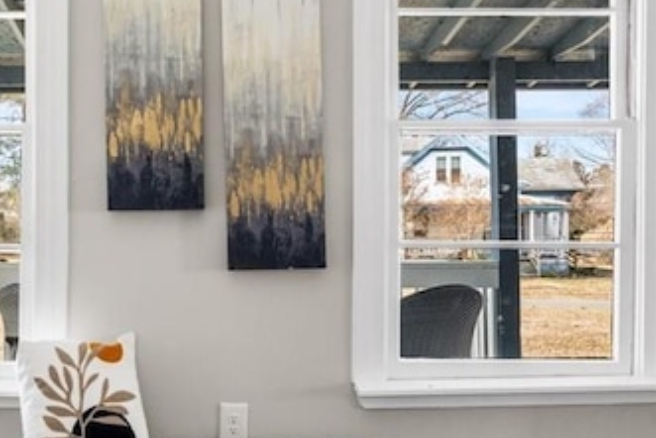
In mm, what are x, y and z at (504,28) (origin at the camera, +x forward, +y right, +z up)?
(2816, 559, 615)

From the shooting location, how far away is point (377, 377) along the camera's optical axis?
106 inches

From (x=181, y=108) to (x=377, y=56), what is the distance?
65 centimetres

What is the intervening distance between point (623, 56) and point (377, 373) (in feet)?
4.29

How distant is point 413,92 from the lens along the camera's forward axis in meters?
2.77

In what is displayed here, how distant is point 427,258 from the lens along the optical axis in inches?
110

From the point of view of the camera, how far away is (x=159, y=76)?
2.54 metres

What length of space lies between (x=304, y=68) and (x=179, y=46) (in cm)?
39

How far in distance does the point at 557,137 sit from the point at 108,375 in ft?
5.36

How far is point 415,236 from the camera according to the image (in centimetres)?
279

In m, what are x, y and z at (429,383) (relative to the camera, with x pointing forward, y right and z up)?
(2.73, 0.32, -0.53)

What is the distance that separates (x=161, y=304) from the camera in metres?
2.59

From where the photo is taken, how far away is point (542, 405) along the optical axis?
2770 millimetres

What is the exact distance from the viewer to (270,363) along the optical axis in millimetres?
2640

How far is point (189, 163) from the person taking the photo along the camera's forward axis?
255 centimetres

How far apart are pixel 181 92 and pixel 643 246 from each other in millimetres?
1554

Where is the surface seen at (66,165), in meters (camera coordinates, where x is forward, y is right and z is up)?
(2.53, -0.82, 0.17)

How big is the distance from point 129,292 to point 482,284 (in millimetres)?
1154
